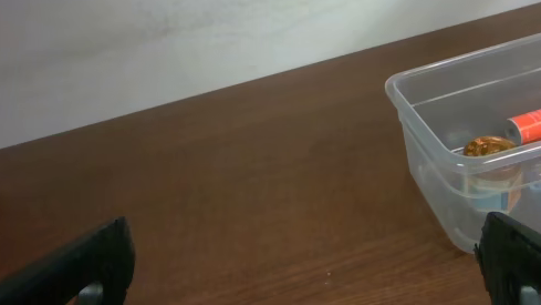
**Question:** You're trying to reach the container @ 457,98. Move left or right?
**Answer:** right

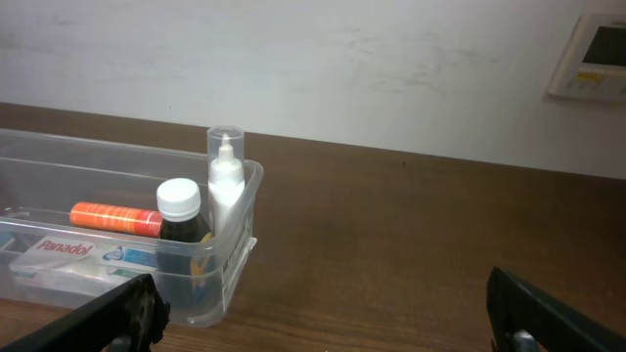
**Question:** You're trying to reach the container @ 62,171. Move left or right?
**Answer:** left

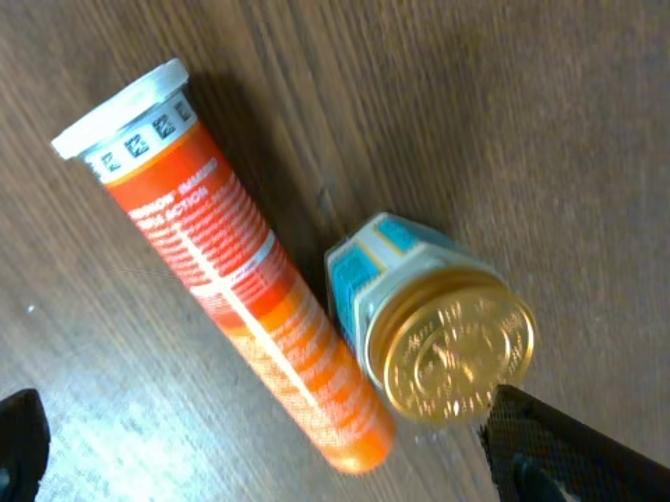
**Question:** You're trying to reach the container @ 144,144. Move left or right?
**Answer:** left

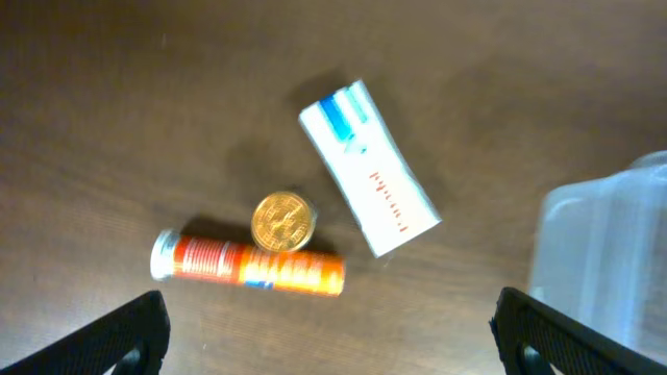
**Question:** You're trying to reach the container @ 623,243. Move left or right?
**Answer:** right

